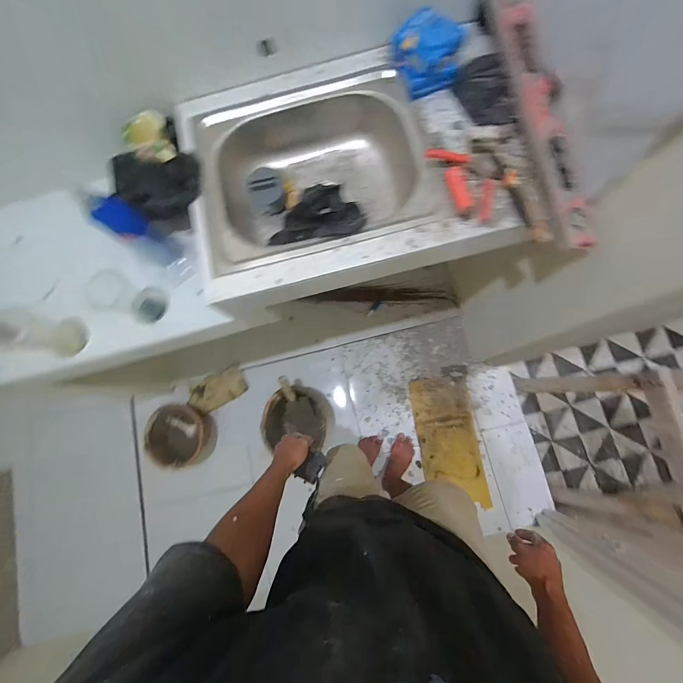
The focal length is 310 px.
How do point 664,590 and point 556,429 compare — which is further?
point 556,429

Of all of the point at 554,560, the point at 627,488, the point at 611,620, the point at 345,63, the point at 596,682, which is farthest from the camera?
the point at 627,488

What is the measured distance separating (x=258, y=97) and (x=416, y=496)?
1.03 m

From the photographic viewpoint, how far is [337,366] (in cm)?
144.7

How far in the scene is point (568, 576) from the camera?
0.95 m

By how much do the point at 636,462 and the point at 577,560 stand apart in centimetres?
64.6

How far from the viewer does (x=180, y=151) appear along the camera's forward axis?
69.8cm

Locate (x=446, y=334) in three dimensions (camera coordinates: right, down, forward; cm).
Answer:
(46.6, -3.2, 138.8)

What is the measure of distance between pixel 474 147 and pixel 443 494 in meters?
0.77

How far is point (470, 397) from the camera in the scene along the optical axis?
136.0 cm

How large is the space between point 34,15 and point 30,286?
662 millimetres

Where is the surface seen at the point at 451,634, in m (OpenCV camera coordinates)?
(0.090, 0.239, 0.256)

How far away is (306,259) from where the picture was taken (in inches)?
24.64

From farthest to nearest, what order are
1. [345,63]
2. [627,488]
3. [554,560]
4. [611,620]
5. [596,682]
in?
[627,488]
[611,620]
[345,63]
[554,560]
[596,682]

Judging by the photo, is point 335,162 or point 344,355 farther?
point 344,355

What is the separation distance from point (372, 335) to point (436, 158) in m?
0.90

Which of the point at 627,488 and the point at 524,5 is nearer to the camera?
the point at 524,5

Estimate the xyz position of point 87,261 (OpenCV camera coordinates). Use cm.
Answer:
(-84.3, -26.4, 103.8)

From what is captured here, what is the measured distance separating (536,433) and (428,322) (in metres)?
0.67

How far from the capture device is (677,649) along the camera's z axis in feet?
2.20

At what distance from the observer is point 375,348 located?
1.44 m

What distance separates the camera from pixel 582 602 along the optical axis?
2.885ft

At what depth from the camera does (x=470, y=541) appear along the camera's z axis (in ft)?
2.22
